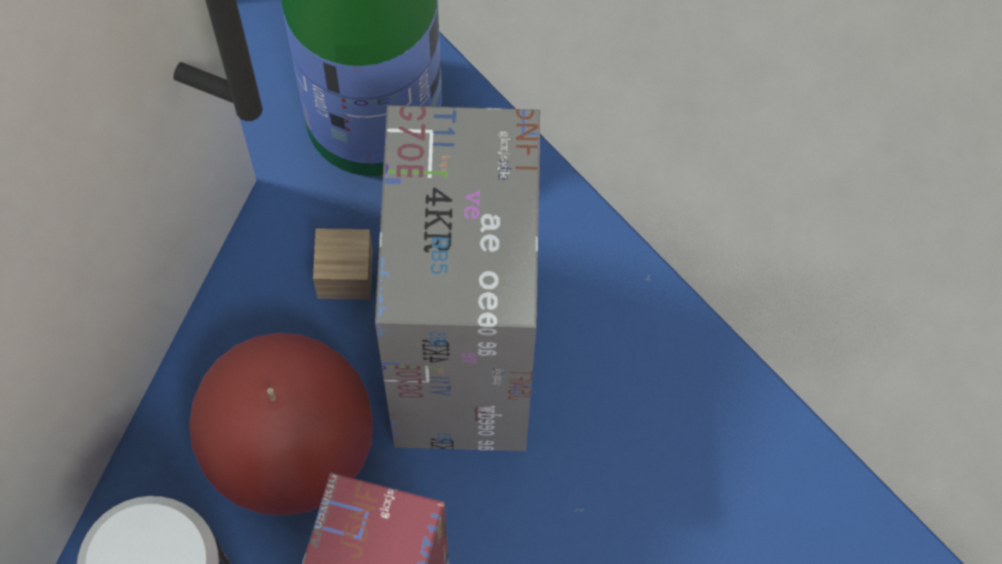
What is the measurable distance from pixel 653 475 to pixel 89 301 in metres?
0.269

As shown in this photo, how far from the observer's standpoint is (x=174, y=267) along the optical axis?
80.9 cm

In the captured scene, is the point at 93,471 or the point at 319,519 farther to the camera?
the point at 93,471

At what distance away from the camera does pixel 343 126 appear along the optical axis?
0.836 metres

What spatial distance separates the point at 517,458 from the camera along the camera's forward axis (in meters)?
0.831

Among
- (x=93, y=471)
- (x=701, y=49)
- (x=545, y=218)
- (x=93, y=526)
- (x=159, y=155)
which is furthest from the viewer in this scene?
(x=701, y=49)

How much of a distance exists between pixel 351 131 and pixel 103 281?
15.8cm

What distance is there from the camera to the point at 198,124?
766 millimetres

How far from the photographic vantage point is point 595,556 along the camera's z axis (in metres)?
0.815

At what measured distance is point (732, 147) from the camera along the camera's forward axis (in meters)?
1.670

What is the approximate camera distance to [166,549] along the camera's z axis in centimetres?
67.8

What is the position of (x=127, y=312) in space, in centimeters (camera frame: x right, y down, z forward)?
(-15.9, 1.3, 77.2)

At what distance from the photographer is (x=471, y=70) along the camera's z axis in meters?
0.905

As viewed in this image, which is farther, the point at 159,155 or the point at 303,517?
the point at 303,517

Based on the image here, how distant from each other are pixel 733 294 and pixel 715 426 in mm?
788

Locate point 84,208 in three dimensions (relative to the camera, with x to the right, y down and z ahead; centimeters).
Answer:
(-15.6, -2.7, 68.0)

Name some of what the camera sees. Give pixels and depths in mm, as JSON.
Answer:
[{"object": "box", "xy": [459, 275], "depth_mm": 686}]

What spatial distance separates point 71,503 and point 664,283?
29.2cm
